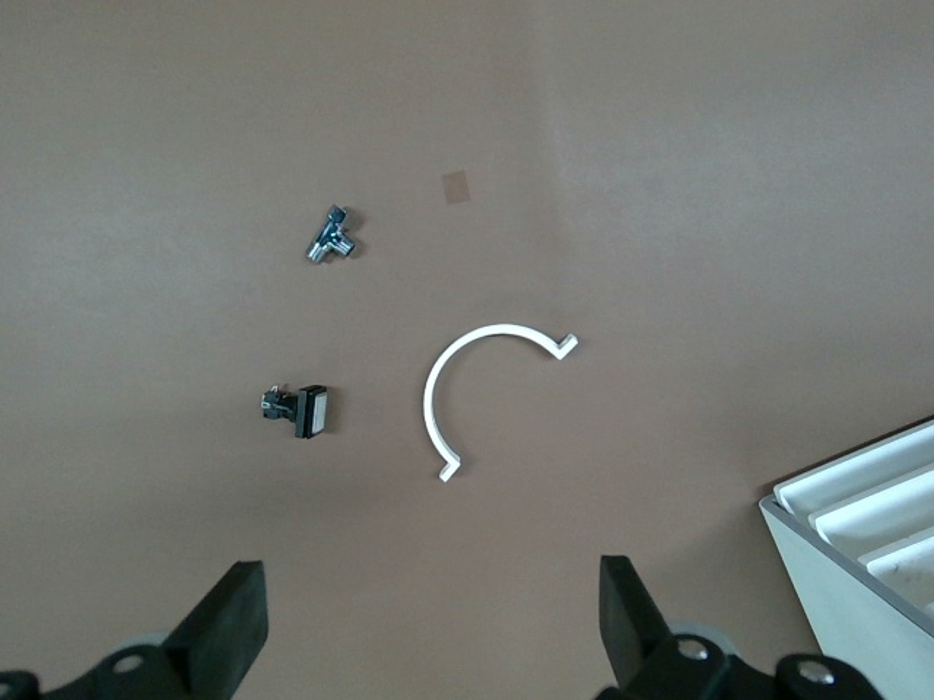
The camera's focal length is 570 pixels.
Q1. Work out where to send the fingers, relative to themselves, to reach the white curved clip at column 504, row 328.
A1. Approximately 42 mm to the right, 54 mm up and 412 mm forward.

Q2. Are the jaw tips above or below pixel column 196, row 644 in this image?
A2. In the image, the jaw tips are above pixel column 196, row 644.

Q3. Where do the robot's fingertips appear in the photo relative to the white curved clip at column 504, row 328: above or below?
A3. The robot's fingertips appear below the white curved clip at column 504, row 328 in the photo.

